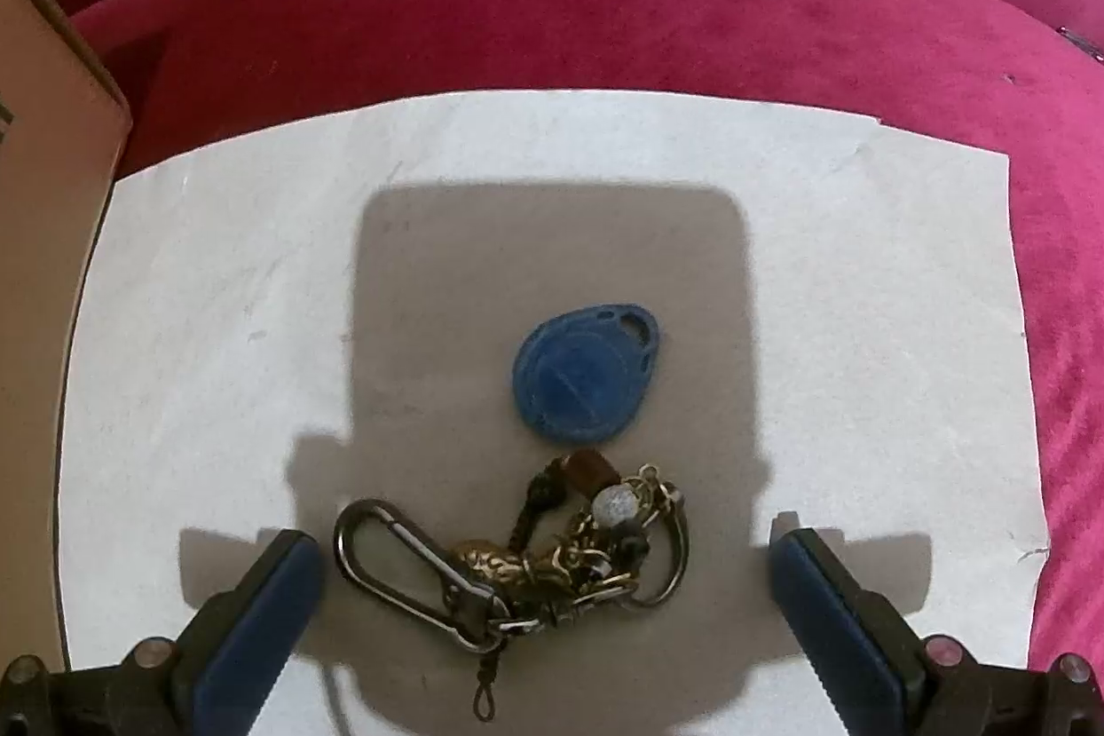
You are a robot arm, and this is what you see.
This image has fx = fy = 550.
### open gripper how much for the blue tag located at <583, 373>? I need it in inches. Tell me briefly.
The blue tag located at <583, 373> is roughly 1.1 inches across.

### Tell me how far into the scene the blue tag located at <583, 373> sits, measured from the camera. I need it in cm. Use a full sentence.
The estimated depth of the blue tag located at <583, 373> from the camera is 10.9 centimeters.

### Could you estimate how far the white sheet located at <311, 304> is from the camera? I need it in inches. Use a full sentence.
The distance from the camera to the white sheet located at <311, 304> is 4.6 inches.

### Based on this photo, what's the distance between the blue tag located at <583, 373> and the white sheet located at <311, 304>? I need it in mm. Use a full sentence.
Going straight from the blue tag located at <583, 373> to the white sheet located at <311, 304> covers 65 millimeters.

